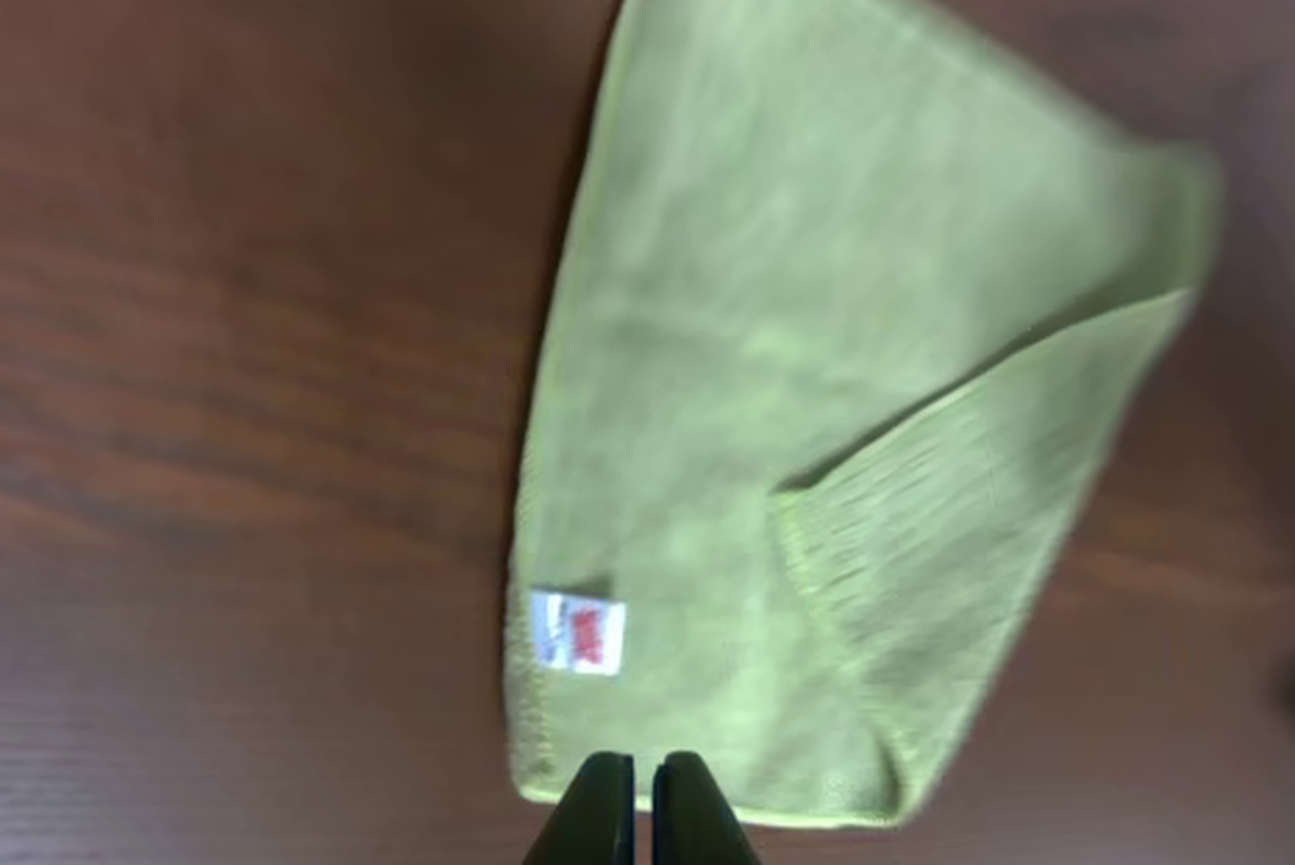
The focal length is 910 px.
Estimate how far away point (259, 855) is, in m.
0.24
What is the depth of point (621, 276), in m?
0.29
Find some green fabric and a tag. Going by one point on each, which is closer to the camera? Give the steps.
Green fabric: pixel (887, 254), depth ~ 34.8 cm
Tag: pixel (579, 624), depth ~ 28.1 cm
Compare the depths: 28.1 < 34.8
Closer: tag
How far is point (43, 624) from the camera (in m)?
0.22
